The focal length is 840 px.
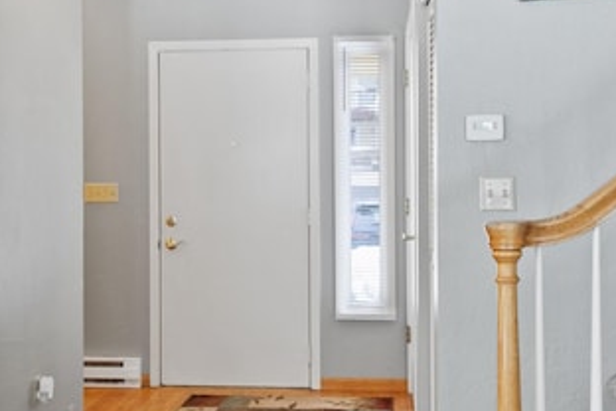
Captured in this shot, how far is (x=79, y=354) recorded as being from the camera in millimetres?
4046

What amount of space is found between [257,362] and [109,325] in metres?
0.94

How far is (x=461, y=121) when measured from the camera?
2758mm

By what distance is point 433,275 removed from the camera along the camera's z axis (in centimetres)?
316

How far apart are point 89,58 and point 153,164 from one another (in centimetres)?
78

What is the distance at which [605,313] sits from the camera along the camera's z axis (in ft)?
8.86

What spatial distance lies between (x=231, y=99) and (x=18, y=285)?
2028 millimetres

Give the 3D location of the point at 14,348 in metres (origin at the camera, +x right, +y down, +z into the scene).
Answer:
(-1.17, 0.57, 3.31)

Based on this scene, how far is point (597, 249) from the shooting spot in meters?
1.84

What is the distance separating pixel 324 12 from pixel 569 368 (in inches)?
114

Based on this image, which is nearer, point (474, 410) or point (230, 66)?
point (474, 410)

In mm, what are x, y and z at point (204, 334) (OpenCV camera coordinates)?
(-623, 774, 5010)

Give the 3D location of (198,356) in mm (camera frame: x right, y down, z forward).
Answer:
(-659, 904, 5013)

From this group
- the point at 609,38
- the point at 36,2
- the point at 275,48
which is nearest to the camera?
the point at 609,38

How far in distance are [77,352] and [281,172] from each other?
1.63 meters

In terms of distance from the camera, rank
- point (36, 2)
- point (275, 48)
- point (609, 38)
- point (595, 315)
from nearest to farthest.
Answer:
point (595, 315), point (609, 38), point (36, 2), point (275, 48)

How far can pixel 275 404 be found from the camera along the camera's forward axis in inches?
184

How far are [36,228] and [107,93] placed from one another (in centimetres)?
175

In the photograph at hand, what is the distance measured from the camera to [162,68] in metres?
5.04

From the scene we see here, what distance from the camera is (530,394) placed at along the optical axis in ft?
8.95

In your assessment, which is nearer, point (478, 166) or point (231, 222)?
point (478, 166)

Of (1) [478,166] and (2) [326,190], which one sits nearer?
(1) [478,166]

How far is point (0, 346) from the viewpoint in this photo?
3189mm
